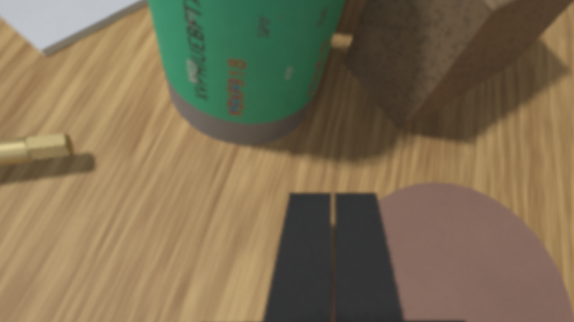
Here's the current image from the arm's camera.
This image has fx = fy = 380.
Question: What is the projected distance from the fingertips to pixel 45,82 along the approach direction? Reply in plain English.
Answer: Along where the gripper points, the separation between its tips and pixel 45,82 is 3.3 cm.

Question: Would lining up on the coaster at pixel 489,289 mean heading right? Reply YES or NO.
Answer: YES

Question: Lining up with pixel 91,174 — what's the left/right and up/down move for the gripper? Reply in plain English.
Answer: The end effector points straight at pixel 91,174 after shifting 7.9 cm to the left and 1.1 cm up.

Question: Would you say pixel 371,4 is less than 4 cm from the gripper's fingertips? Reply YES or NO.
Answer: NO

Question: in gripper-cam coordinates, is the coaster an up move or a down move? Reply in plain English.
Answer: From the wrist cam's viewpoint, getting the tool on the coaster means going down.

